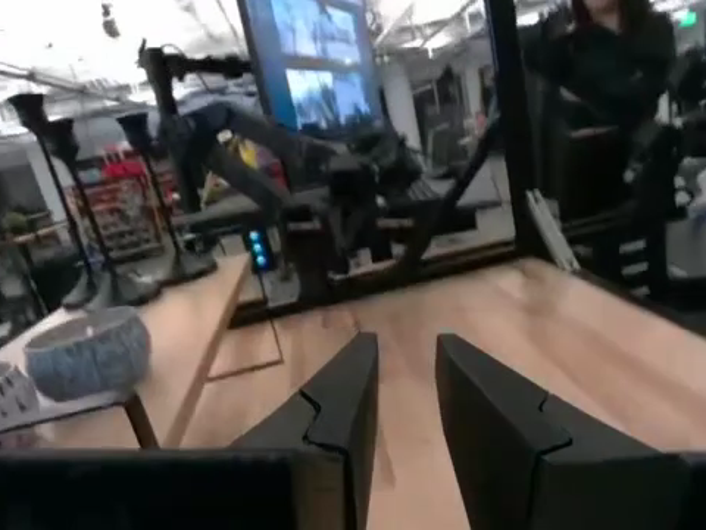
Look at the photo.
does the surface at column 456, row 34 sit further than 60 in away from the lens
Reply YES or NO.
YES
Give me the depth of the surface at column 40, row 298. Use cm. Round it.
349 cm
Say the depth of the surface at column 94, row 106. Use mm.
4012 mm
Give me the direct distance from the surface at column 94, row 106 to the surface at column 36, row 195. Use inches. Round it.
34 in
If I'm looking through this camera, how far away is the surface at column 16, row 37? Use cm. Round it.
373 cm
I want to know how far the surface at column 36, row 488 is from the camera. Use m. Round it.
0.04 m
